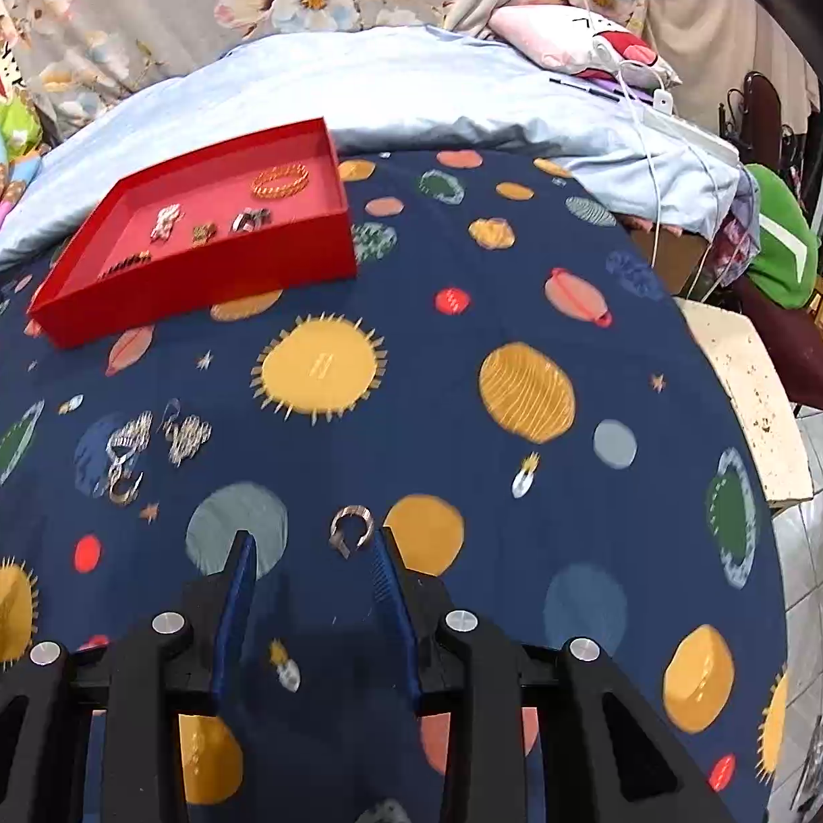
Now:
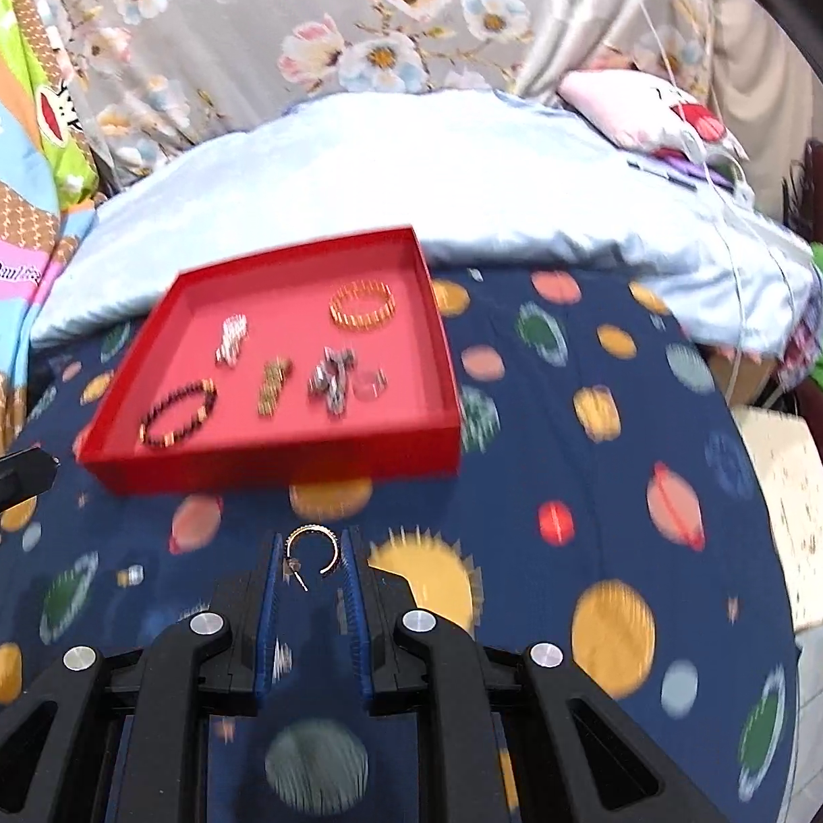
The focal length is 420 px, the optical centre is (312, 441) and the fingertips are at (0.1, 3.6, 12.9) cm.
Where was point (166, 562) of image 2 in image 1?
[102, 387]
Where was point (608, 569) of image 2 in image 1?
[509, 335]
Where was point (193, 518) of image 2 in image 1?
[128, 345]
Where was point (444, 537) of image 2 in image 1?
[347, 317]
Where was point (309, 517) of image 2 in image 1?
[226, 320]
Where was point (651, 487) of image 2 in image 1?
[550, 283]
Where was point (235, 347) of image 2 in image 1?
[168, 225]
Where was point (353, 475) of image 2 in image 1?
[266, 290]
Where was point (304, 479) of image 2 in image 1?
[224, 299]
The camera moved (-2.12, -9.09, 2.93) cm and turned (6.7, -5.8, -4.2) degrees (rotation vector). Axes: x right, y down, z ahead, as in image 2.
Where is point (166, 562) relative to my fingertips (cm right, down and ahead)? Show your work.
In image 1: (102, 387)
Lens distortion: too large to triangulate
Depth by eye ≈ 24.1 cm
Right of the camera ≈ -9.1 cm
Down from the camera ≈ 7.5 cm
Offset = (right, down, depth) - fingertips = (-9.1, 7.5, 24.1) - (0.1, 3.6, 12.9) = (-9.2, 3.9, 11.2) cm
Between the fingers? no
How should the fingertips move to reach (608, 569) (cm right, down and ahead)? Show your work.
In image 1: (509, 335)
Lens distortion: too large to triangulate
Depth by eye ≈ 16.9 cm
Right of the camera ≈ 15.3 cm
Down from the camera ≈ 6.6 cm
Offset = (right, down, depth) - fingertips = (15.3, 6.6, 16.9) - (0.1, 3.6, 12.9) = (15.2, 3.0, 4.0) cm
Between the fingers? no
